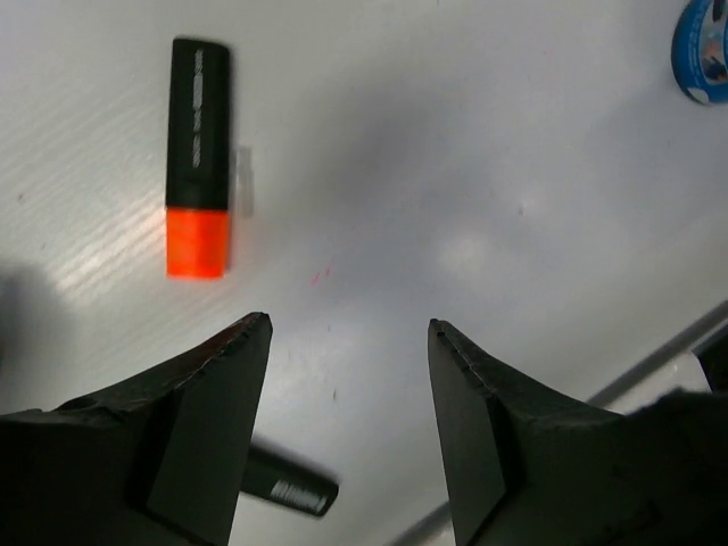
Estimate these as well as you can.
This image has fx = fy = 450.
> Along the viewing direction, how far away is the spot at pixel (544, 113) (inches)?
9.3 inches
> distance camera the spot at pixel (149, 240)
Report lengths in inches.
8.4 inches
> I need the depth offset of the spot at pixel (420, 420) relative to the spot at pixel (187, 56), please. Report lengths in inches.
3.1 inches
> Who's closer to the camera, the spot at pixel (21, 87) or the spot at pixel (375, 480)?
The spot at pixel (21, 87)
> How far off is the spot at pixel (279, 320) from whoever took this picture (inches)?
9.2 inches
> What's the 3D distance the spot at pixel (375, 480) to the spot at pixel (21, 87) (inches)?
10.6 inches
